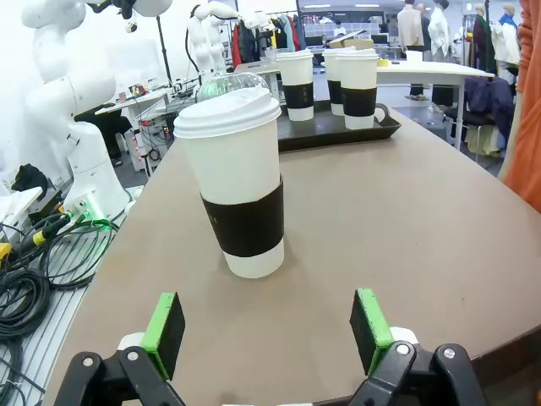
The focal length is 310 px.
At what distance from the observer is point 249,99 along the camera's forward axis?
0.220 metres

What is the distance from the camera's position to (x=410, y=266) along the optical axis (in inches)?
11.04

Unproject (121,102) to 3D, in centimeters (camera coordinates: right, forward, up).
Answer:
(-118.4, 211.2, 85.5)

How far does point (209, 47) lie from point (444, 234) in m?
2.363

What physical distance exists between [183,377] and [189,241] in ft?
0.614

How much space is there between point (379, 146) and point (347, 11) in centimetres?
542.4

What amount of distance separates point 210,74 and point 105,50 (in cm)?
96.1

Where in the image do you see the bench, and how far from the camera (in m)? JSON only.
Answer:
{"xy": [380, 220], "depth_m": 0.352}

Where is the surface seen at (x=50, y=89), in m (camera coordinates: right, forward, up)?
(-0.513, 0.537, 0.283)

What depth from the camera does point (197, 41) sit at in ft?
6.678

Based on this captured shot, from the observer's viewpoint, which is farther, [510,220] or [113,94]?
[113,94]

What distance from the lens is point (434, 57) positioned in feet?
11.004

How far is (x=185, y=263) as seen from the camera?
13.12 inches

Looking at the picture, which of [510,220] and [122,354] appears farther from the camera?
[510,220]

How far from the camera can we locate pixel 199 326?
25.3 centimetres

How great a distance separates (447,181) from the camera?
0.408 m

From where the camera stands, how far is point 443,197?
374mm

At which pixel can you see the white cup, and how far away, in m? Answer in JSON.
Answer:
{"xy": [234, 182], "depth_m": 0.236}
